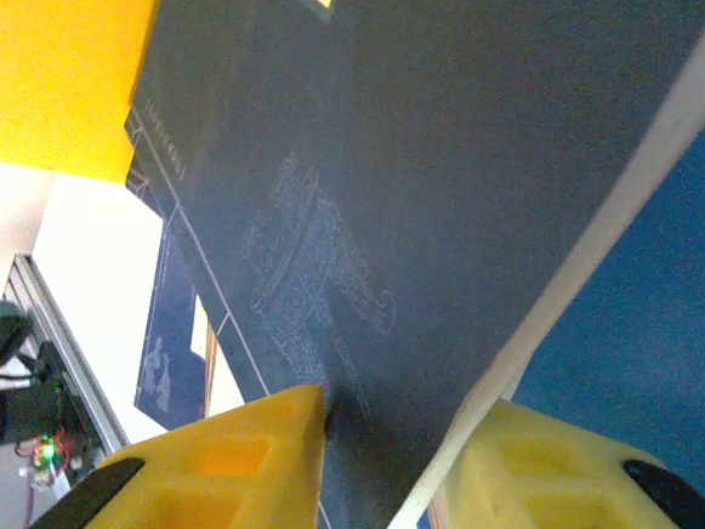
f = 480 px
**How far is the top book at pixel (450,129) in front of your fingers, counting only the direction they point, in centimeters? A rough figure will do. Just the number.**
1

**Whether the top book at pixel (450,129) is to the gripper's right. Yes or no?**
yes

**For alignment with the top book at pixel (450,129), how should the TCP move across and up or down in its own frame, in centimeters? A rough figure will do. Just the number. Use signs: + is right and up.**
1, 5

